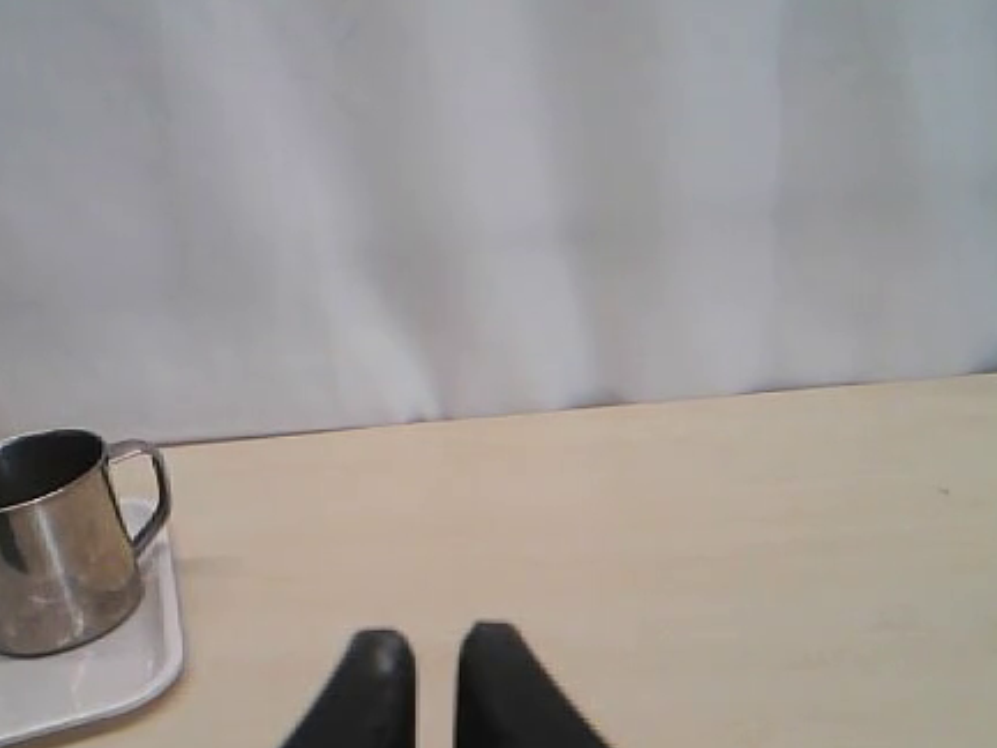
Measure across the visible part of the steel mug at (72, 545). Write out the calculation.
True span ≈ 11.6 cm
Opposite edges: (22, 434), (111, 630)
Span in pixels = √((111 - 22)² + (630 - 434)²) = 215 px
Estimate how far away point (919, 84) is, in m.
0.67
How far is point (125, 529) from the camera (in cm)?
58.5
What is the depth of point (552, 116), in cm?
68.5
